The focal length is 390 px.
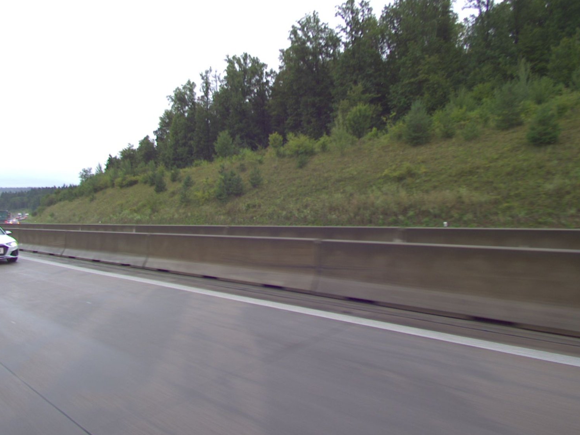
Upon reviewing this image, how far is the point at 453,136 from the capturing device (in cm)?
3871

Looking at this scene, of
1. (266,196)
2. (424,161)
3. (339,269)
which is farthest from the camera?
(266,196)

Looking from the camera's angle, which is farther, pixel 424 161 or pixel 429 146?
pixel 429 146

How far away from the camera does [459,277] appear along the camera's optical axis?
5.92 m

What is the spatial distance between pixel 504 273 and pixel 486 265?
23cm

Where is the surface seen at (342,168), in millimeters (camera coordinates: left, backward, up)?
(-5549, -42496, 5135)

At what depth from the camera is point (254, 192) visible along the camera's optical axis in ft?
154

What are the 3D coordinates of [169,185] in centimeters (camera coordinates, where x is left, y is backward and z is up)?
(2148, -6792, 555)

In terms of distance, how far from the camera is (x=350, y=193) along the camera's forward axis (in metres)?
36.6

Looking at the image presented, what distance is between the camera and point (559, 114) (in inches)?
1348

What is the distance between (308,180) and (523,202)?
69.9 ft

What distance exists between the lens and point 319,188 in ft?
133

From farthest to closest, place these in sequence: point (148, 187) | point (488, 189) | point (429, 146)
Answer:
1. point (148, 187)
2. point (429, 146)
3. point (488, 189)

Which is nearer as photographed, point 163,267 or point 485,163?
point 163,267

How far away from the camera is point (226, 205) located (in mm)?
46770

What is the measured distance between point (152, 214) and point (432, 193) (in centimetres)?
3994

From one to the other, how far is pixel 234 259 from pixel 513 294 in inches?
214

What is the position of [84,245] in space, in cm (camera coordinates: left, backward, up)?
(750, -1374, -101)

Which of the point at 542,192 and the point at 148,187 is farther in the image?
the point at 148,187

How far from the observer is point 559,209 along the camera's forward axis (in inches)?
996

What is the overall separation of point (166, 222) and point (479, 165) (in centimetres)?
3710

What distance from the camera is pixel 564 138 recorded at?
3157cm

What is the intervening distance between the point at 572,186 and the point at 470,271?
1003 inches
